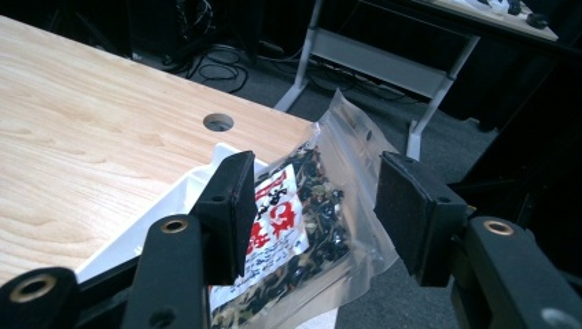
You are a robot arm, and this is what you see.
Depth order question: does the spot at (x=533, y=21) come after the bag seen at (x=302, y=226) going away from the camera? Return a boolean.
true
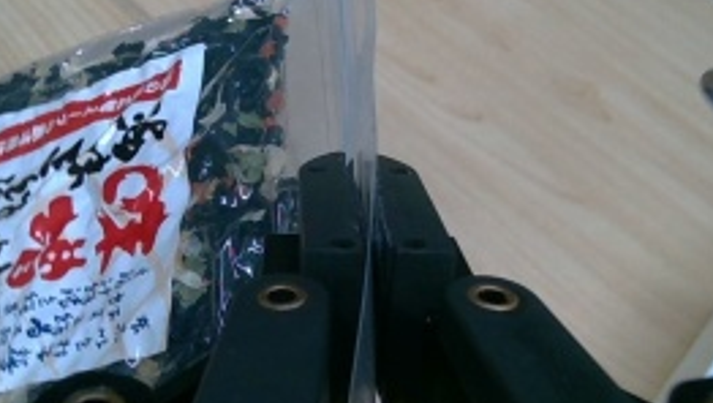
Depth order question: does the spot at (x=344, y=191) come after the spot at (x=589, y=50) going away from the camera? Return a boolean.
false
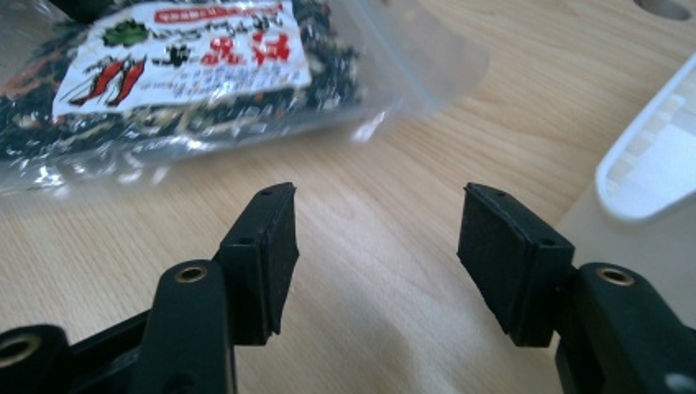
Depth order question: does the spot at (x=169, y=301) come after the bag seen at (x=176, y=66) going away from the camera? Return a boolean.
false
